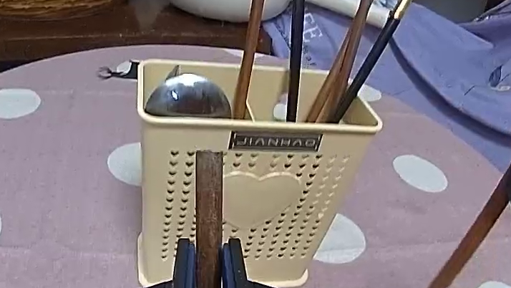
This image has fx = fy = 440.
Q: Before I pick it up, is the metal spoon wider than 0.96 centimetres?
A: Yep.
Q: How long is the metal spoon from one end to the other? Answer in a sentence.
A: I'd say 4.1 centimetres.
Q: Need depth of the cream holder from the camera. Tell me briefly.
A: 26.3 centimetres or so.
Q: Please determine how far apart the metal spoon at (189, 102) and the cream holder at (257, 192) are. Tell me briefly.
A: About 7.2 centimetres apart.
